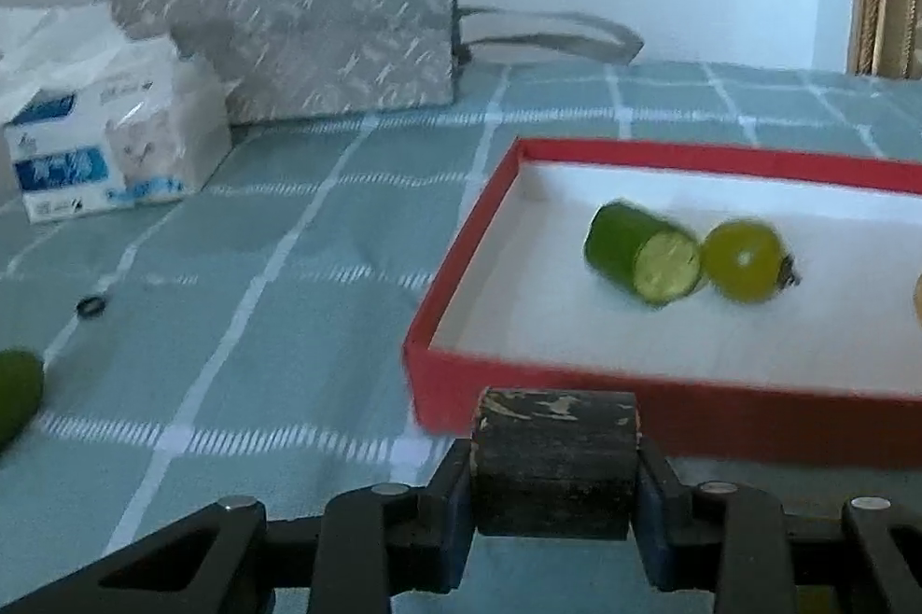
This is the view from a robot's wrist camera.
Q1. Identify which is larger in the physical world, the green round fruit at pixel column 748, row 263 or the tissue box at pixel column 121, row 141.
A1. tissue box

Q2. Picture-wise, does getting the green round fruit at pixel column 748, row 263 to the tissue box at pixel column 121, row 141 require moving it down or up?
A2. up

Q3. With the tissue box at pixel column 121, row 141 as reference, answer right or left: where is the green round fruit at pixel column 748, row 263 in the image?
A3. right

